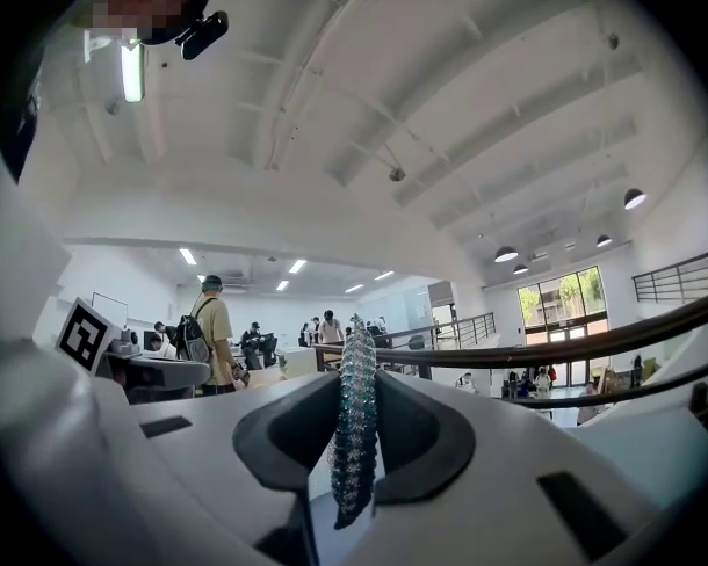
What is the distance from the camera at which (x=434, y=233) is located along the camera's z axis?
4.38 meters

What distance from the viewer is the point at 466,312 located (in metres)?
4.88

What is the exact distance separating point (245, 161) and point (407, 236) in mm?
3312

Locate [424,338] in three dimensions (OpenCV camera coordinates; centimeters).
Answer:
(156.4, 122.8, 364.2)

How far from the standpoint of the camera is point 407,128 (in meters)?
1.78

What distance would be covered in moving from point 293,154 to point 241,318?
5.40 metres

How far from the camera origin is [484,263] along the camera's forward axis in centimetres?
569.7

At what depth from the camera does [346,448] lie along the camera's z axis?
0.244 ft

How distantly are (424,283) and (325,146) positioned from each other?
4778 millimetres

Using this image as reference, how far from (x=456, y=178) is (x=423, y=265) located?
6.526ft

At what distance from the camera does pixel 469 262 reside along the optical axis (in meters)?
5.35

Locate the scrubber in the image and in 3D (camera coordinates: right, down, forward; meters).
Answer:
(355, 432), at (0.001, 0.081, 0.078)

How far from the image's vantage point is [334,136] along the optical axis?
6.980ft

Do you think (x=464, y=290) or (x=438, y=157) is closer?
(x=438, y=157)

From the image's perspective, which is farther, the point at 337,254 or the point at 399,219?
the point at 399,219

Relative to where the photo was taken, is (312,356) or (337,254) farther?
(337,254)

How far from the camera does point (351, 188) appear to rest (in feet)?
10.14

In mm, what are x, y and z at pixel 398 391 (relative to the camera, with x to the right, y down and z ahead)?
(21, 50, 72)
